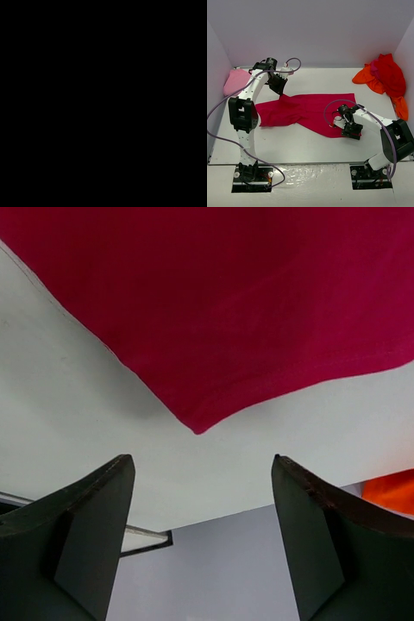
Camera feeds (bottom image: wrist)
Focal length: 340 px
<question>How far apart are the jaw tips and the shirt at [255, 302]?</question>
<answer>Approximately 72 mm</answer>
